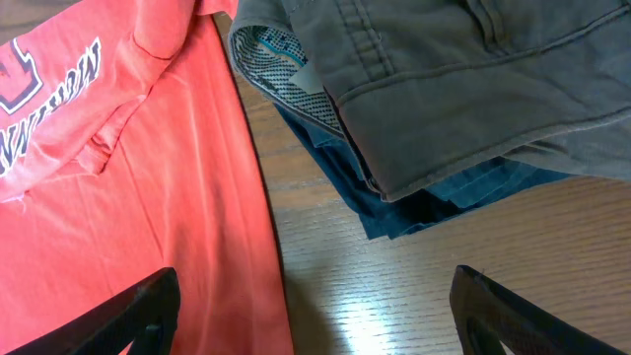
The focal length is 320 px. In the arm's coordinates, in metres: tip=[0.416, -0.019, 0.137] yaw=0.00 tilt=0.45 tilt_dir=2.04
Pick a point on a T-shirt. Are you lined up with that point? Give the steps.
T-shirt: at (130, 168)
Going straight down, the gripper lands at: (355, 217)
Error right in the image ~ -0.195 m
Error up in the image ~ 0.036 m
Image right, in the arm's axes = (cos(yaw), sin(yaw)) = (cos(0.00), sin(0.00)) = (1.000, 0.000)
Image up, in the arm's axes = (-sin(yaw), cos(yaw)) = (0.000, 1.000)
Move = error right * image right + error up * image up = -0.195 * (1.000, 0.000) + 0.036 * (0.000, 1.000) = (-0.195, 0.036) m
Goal = tip + move = (0.416, -0.019) + (-0.195, 0.036) = (0.221, 0.017) m
Length of the move = sqrt((-0.195)**2 + 0.036**2) = 0.198 m
Lined up (within 0.02 m)? 0.198 >= 0.02, so no
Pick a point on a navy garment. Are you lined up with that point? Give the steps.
Navy garment: at (496, 178)
Going straight down, the gripper lands at: (355, 217)
Error right in the image ~ 0.078 m
Error up in the image ~ 0.032 m
Image right, in the arm's axes = (cos(yaw), sin(yaw)) = (cos(0.00), sin(0.00)) = (1.000, 0.000)
Image up, in the arm's axes = (-sin(yaw), cos(yaw)) = (0.000, 1.000)
Move = error right * image right + error up * image up = 0.078 * (1.000, 0.000) + 0.032 * (0.000, 1.000) = (0.078, 0.032) m
Goal = tip + move = (0.416, -0.019) + (0.078, 0.032) = (0.494, 0.013) m
Length of the move = sqrt(0.078**2 + 0.032**2) = 0.084 m
Lined up (within 0.02 m)? 0.084 >= 0.02, so no
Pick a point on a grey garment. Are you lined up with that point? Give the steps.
Grey garment: at (460, 79)
Going straight down, the gripper lands at: (355, 217)
Error right in the image ~ 0.046 m
Error up in the image ~ 0.068 m
Image right, in the arm's axes = (cos(yaw), sin(yaw)) = (cos(0.00), sin(0.00)) = (1.000, 0.000)
Image up, in the arm's axes = (-sin(yaw), cos(yaw)) = (0.000, 1.000)
Move = error right * image right + error up * image up = 0.046 * (1.000, 0.000) + 0.068 * (0.000, 1.000) = (0.046, 0.068) m
Goal = tip + move = (0.416, -0.019) + (0.046, 0.068) = (0.462, 0.049) m
Length of the move = sqrt(0.046**2 + 0.068**2) = 0.082 m
Lined up (within 0.02 m)? 0.082 >= 0.02, so no
